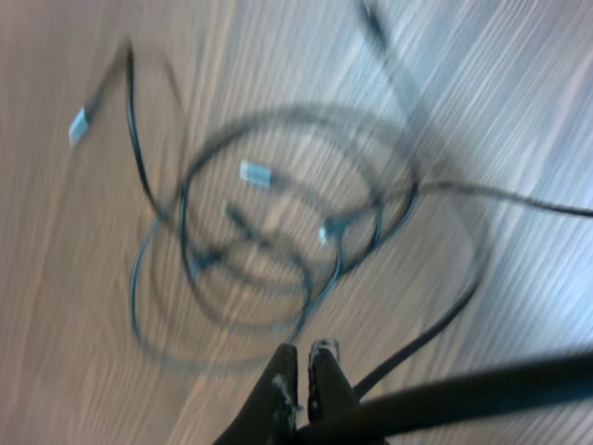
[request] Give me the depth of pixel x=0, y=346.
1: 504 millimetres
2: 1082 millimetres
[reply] 1
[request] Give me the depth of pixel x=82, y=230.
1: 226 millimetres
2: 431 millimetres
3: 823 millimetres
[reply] 2
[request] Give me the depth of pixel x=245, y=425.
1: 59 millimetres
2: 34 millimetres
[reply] 1
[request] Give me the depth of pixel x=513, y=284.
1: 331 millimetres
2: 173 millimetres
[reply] 1
